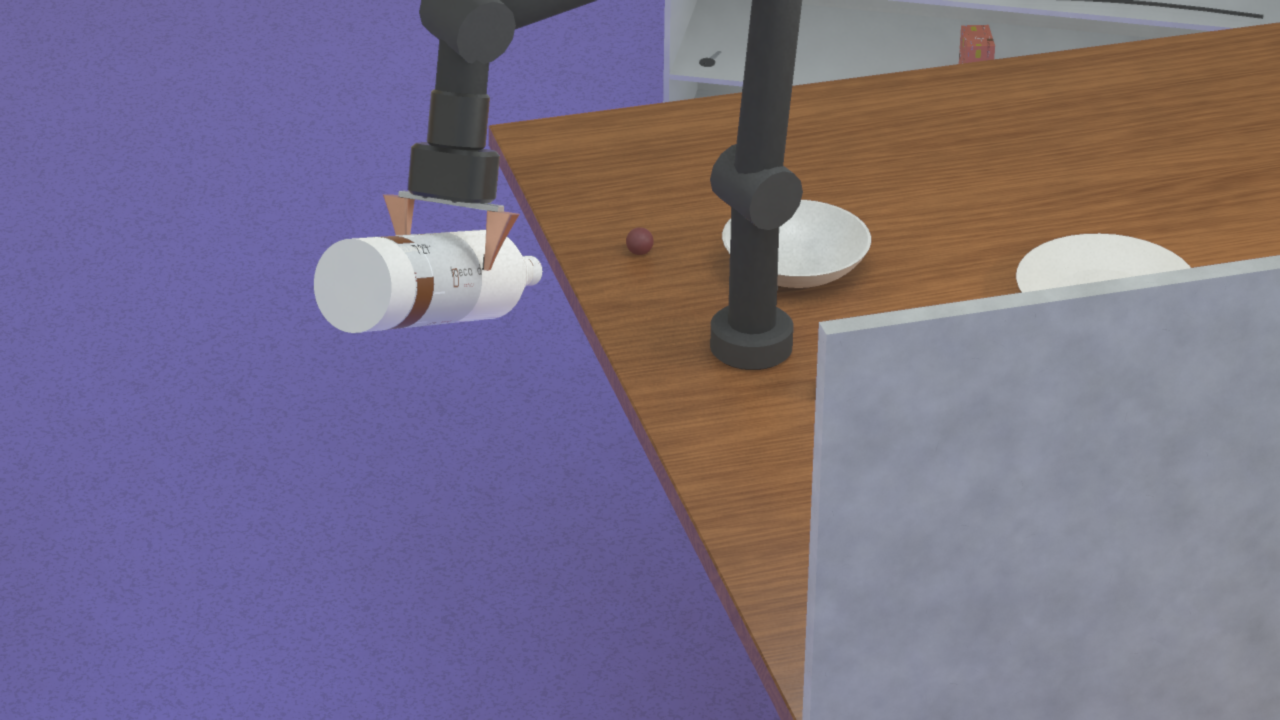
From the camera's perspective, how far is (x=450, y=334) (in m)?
5.273

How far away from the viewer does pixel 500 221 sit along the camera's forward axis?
3.746 m

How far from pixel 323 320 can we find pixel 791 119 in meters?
1.030

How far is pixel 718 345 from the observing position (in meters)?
4.048

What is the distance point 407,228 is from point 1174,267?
0.886 m

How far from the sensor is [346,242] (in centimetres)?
365.9

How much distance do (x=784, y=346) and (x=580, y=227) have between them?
34.7cm

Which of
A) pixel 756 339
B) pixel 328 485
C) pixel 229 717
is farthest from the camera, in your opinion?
pixel 328 485

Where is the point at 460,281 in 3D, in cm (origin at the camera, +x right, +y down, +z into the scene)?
(-17.1, -7.5, 373.6)

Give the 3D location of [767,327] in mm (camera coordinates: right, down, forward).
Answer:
(131, -34, 4043)

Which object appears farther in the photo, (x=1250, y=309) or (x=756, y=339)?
(x=756, y=339)

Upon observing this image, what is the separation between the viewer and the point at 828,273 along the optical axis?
4.135 metres

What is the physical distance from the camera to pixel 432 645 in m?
4.691

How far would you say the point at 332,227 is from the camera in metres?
5.505

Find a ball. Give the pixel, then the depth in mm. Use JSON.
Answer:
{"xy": [639, 241], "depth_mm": 4218}

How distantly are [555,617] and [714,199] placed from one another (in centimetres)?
65.9

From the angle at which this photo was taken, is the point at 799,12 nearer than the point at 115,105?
Yes

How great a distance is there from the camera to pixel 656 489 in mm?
4971
